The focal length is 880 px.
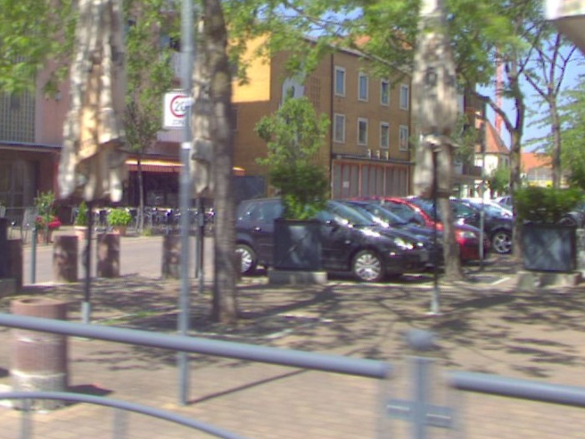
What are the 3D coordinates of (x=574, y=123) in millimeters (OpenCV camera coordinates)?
(15595, -5304, 52526)

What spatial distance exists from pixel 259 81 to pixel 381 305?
37920mm

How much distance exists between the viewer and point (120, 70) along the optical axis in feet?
24.7

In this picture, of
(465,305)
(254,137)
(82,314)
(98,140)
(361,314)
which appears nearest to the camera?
(98,140)

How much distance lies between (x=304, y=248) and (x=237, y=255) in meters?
3.60

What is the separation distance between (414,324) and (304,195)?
4.08 meters

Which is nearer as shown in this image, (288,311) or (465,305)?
(288,311)

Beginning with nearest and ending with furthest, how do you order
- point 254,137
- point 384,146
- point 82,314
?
point 82,314 → point 254,137 → point 384,146

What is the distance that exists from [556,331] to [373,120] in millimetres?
50290

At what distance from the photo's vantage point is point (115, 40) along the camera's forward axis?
295 inches

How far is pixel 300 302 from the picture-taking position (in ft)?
34.8

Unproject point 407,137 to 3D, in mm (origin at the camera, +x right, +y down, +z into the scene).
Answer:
(7838, -5577, 63657)

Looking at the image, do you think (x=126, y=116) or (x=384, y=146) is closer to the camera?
(x=126, y=116)

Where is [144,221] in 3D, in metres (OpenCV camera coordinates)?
(-5.06, 0.07, 29.49)

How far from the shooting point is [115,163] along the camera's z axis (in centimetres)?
749

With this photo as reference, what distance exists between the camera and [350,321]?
9.27 metres

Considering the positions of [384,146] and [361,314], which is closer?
[361,314]

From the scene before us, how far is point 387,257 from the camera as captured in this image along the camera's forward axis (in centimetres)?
1578

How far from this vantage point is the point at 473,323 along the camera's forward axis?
9.39 meters

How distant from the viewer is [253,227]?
55.1 feet

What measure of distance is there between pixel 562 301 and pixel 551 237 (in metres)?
2.29

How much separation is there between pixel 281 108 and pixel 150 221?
13.3m

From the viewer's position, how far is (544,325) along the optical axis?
9.33 m
